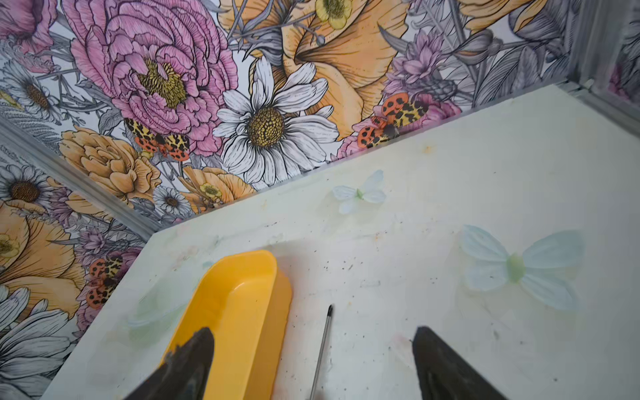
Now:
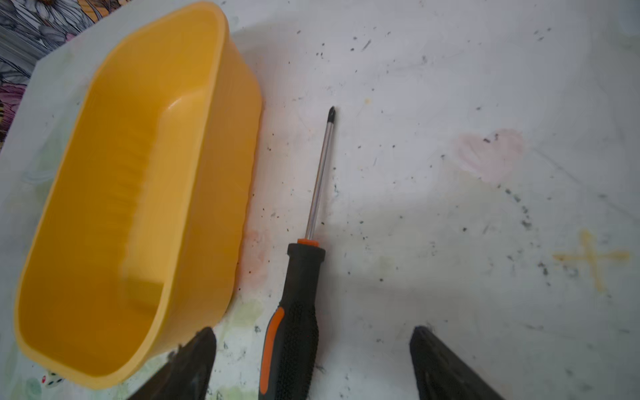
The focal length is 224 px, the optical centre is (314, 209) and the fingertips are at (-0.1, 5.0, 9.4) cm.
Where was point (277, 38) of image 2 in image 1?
[303, 252]
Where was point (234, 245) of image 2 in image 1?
[266, 399]
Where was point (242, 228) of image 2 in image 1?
[272, 385]
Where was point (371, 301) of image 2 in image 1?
out of view
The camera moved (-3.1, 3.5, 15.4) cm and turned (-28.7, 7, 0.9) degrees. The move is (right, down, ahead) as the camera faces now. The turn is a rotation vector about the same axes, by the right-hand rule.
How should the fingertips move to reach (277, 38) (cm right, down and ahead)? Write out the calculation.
Same point in image 1: (303, 252)
Lens distortion: small, but non-square pixels can throw off triangulation
Depth ≈ 22.5 cm
Right of the camera ≈ -3.7 cm
Down from the camera ≈ -16.1 cm
Offset = (right, down, depth) - fingertips = (-3.7, -16.1, 22.5) - (-0.1, 5.0, 9.4) = (-3.6, -21.1, 13.1) cm
Would the fingertips close on that exact spot? no
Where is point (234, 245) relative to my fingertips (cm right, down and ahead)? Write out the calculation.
Same point in image 1: (266, 399)
Lens distortion: small, but non-square pixels can throw off triangulation
Depth ≈ 16.4 cm
Right of the camera = (x - centre x) * depth / focal length = (234 - 314) * 16.4 / 224 = -5.9 cm
Down from the camera = (y - centre y) * depth / focal length = (245 - 209) * 16.4 / 224 = 2.6 cm
Offset = (right, down, depth) - fingertips = (-5.9, 2.6, 16.4) - (-0.1, 5.0, 9.4) = (-5.8, -2.4, 7.0) cm
Would the fingertips close on that exact spot? no
